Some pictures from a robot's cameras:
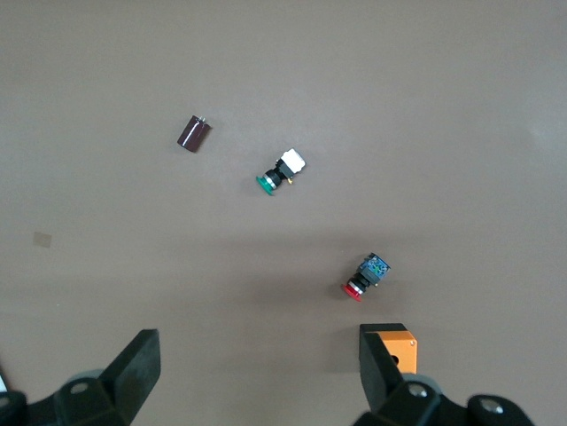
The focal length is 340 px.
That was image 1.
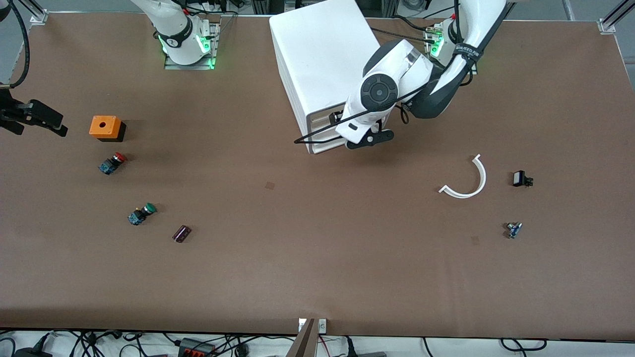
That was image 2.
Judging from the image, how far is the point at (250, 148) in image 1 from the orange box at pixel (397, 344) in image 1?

about 39 cm

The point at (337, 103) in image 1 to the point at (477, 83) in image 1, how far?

about 23 cm

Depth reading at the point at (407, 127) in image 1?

about 55 cm

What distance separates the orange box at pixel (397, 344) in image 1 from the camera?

about 53 cm

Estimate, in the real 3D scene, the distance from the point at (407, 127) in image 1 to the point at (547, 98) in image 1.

about 23 cm

